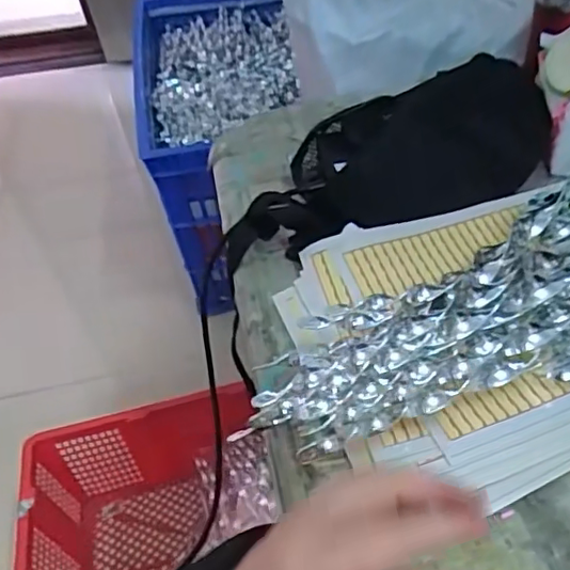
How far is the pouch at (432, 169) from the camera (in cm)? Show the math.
Opposite edges: (283, 211), (550, 130)
Real span ≈ 26.0 cm
Span in the image = √((550 - 283)² + (211 - 130)²) = 279 px
Focal length ≈ 620 px
Distance from the camera = focal length · real span / span in the image = 620 · 26.0 / 279 = 57.8 cm
